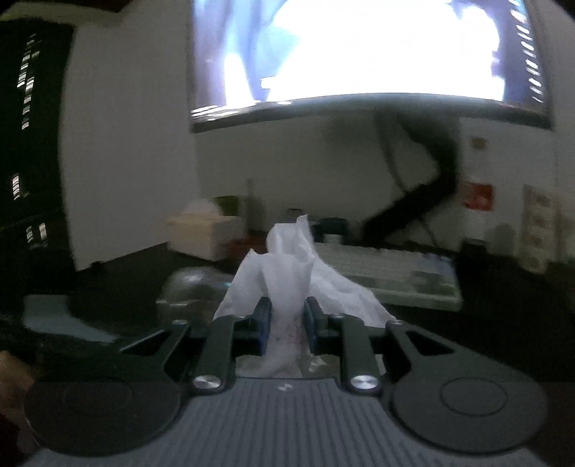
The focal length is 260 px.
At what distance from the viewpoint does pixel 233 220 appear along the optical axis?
1.708ft

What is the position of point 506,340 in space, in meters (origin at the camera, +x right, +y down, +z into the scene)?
(0.240, 0.111, 0.202)

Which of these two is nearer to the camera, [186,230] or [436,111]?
[436,111]

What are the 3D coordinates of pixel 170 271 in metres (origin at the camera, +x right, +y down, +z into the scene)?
(-0.203, 0.059, 0.446)

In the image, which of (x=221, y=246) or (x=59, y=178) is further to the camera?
(x=59, y=178)

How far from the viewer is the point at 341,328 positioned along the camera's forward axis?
0.295 ft

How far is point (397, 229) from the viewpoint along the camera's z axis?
55.2cm

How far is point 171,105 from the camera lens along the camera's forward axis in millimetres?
755

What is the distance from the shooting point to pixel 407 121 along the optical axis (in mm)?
447

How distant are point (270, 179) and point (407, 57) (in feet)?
1.56

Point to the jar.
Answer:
(191,287)

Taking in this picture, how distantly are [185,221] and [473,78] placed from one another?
55.4cm

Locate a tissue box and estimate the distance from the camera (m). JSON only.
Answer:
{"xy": [205, 234], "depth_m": 0.484}

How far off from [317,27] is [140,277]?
0.50m

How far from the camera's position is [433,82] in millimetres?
270

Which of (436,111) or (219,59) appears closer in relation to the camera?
(436,111)

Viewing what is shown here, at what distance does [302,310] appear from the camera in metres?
0.12

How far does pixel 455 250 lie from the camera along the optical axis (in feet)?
1.68

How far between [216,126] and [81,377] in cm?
45.2
